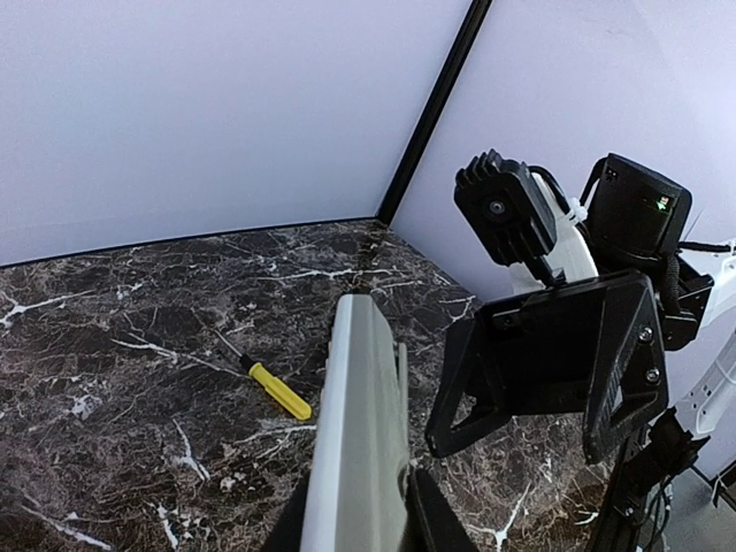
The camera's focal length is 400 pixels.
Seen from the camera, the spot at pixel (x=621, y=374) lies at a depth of 12.5 centimetres.
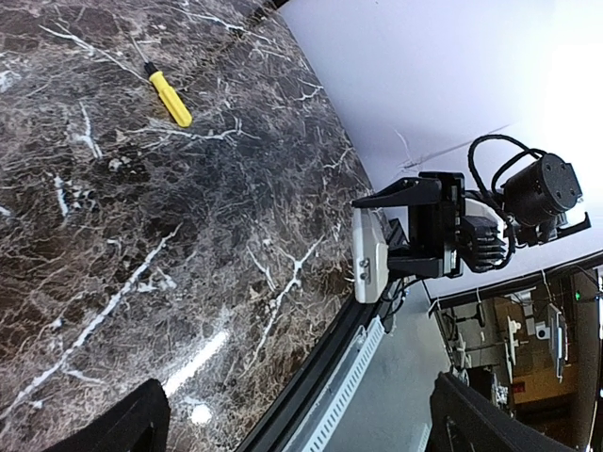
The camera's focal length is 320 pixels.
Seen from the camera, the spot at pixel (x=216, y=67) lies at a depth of 46.7 centimetres.
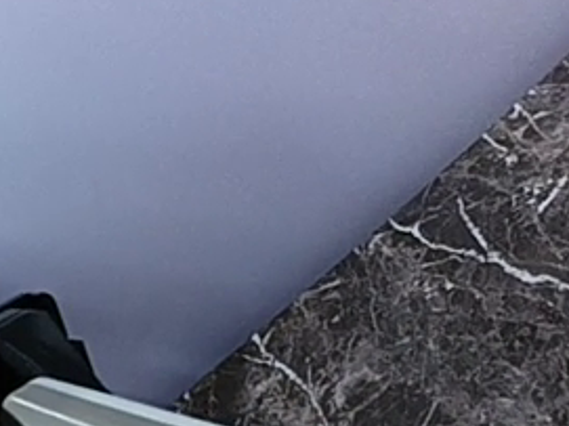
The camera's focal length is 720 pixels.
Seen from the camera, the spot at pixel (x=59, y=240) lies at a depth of 61.2 centimetres.
